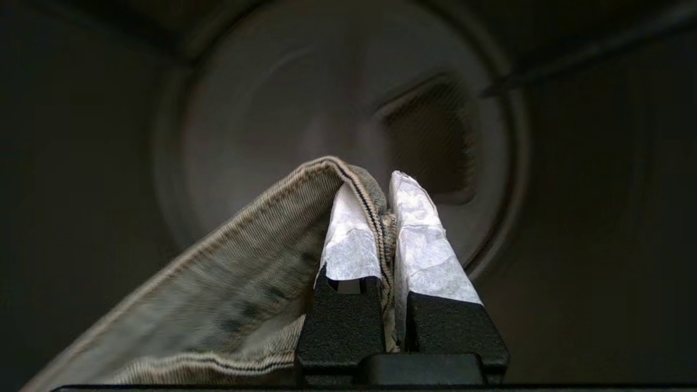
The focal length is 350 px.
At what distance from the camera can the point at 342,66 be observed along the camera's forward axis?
62.2cm

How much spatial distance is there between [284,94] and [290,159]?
4.65 inches

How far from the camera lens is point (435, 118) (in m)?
0.63

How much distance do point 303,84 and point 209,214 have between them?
286mm

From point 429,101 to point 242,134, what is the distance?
34.2cm

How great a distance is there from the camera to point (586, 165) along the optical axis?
1.618ft

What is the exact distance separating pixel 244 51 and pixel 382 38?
0.24m

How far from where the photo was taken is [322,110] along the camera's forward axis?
0.65 metres

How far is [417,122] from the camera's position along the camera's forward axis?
634 mm

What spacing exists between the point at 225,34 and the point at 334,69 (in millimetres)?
187

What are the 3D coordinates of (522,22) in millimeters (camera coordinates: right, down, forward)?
(246, -249, 500)

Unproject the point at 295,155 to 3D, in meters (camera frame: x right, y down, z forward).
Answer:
(-0.102, -0.077, 0.666)

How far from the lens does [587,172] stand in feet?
1.61

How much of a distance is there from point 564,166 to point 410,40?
0.32 meters

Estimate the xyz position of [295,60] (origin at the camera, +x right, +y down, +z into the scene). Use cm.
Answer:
(-9.6, -24.0, 62.0)

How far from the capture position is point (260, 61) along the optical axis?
1.999 feet

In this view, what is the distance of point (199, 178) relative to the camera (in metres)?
0.61

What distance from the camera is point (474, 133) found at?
614 millimetres
